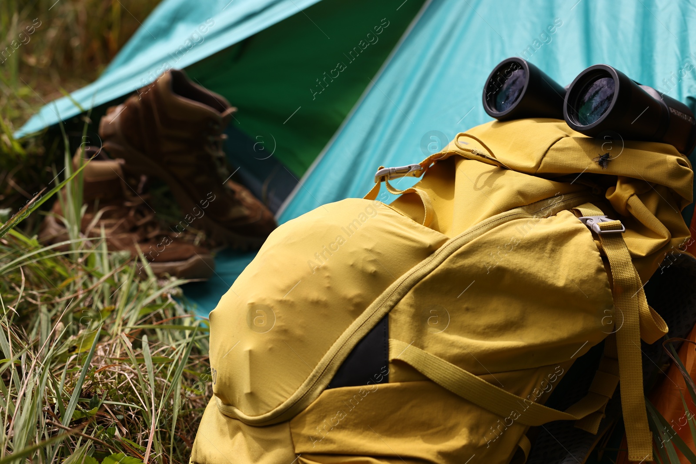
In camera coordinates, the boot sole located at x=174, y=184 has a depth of 893 mm.
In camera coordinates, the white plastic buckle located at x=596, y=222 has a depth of 511 mm.
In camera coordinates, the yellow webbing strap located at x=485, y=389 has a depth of 478 mm.
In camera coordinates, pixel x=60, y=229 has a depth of 832 mm.
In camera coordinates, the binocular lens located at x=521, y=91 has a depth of 573 mm.
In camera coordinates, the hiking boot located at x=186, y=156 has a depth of 868 mm.
